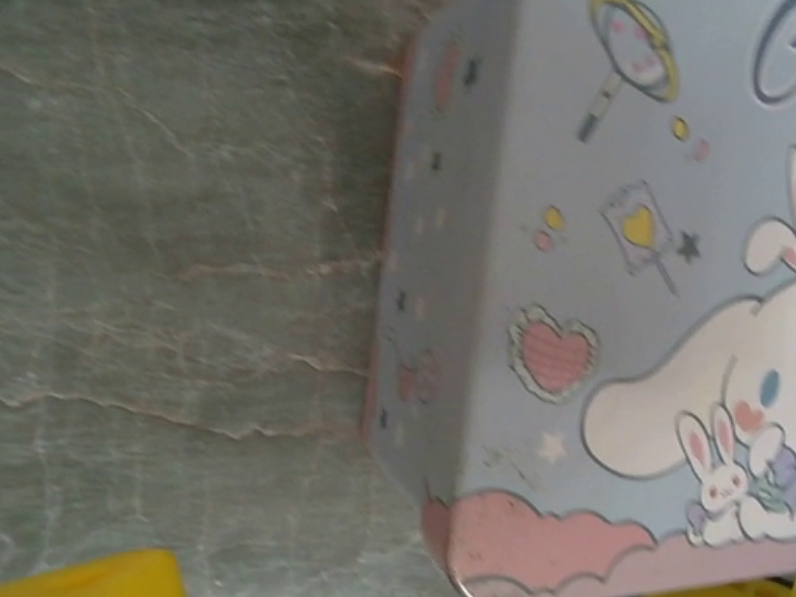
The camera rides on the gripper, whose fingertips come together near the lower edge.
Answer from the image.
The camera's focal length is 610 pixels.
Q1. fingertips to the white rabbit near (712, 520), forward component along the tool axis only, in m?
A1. About 0.037 m

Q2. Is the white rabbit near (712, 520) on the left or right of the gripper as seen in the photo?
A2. Right

